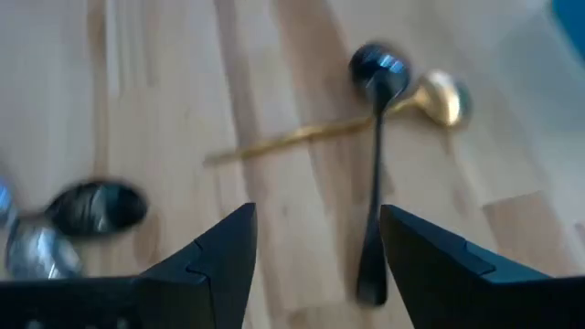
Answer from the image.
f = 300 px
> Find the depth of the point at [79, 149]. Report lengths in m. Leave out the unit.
0.202
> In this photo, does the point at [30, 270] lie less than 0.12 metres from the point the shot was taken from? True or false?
false
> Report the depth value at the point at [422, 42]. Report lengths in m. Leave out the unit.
0.205
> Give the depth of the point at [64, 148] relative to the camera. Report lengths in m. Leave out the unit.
0.203
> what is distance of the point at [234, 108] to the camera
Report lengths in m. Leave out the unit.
0.202
